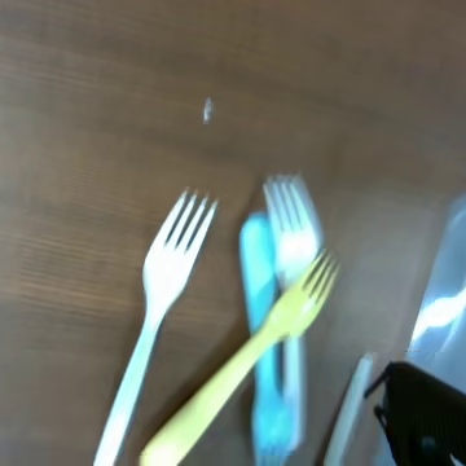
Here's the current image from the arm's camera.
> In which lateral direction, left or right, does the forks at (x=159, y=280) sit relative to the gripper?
left
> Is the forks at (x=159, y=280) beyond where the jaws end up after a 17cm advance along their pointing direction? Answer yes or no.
no
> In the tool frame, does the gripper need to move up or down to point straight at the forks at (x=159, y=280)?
down
